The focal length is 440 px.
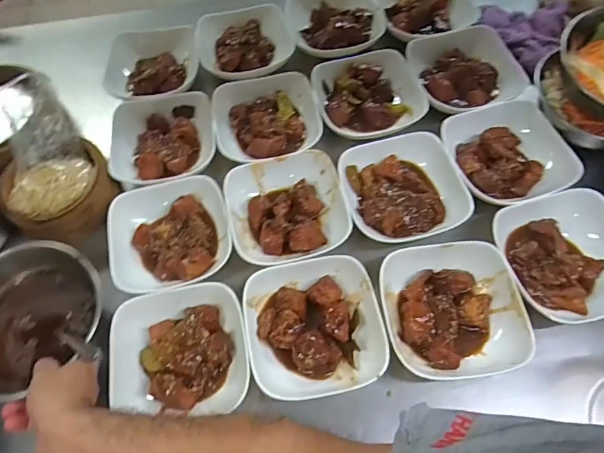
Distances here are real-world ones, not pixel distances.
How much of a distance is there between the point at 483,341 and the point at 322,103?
1.246 feet

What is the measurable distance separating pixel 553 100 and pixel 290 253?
0.410 meters

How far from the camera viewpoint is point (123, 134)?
0.629m

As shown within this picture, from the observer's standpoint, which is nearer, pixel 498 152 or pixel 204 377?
pixel 204 377

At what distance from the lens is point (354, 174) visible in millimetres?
613

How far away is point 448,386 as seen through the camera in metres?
0.534

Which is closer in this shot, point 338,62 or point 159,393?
point 159,393

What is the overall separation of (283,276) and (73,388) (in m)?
0.246

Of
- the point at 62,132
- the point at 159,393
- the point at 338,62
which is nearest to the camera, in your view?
the point at 159,393

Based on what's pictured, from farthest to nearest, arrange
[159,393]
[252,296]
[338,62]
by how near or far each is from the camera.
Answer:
1. [338,62]
2. [252,296]
3. [159,393]

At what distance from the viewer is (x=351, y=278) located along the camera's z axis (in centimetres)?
53.5

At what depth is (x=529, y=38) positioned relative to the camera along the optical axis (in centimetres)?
70.5

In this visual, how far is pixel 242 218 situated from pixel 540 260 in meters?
0.365

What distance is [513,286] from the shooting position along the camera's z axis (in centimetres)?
51.6

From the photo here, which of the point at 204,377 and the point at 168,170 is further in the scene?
the point at 168,170

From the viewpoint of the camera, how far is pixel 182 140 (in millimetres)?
643

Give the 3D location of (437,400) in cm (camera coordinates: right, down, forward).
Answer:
(15.4, 19.8, 52.5)

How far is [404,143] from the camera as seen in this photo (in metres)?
0.613

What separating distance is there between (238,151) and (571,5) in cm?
58.1

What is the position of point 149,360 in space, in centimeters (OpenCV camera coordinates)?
(-17.5, 15.3, 50.5)

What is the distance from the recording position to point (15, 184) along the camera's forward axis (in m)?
0.571

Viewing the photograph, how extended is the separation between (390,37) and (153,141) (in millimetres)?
400

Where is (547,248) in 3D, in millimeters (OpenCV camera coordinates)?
(297, 26, 556)
